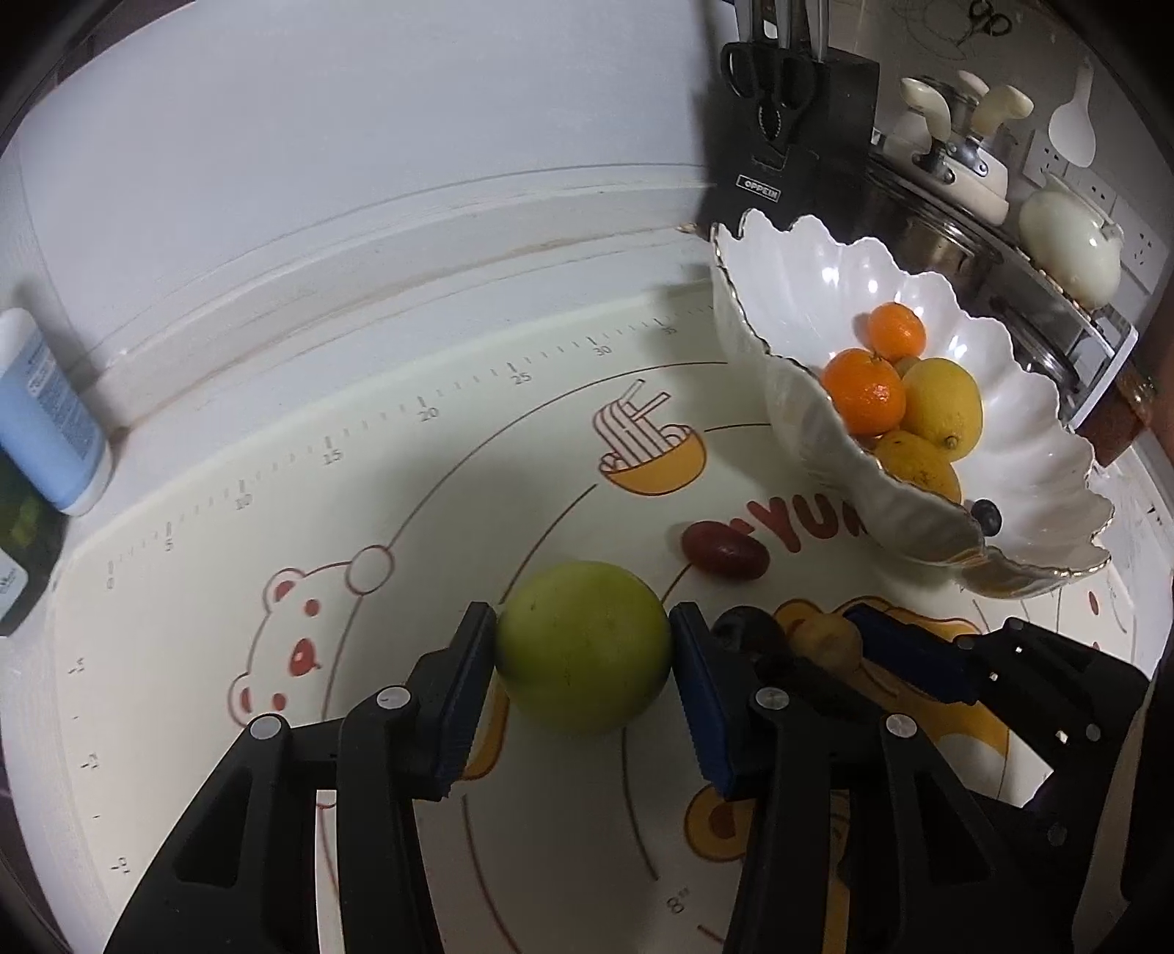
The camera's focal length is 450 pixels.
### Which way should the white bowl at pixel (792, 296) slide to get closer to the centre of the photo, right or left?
Left.

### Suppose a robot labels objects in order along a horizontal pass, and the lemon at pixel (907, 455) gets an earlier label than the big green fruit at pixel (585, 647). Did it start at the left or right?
Right.

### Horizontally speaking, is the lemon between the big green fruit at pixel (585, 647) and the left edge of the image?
No.

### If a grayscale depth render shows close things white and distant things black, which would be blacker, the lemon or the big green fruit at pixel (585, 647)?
The lemon.

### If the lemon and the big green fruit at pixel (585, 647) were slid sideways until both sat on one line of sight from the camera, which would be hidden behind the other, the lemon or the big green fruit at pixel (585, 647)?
The lemon.

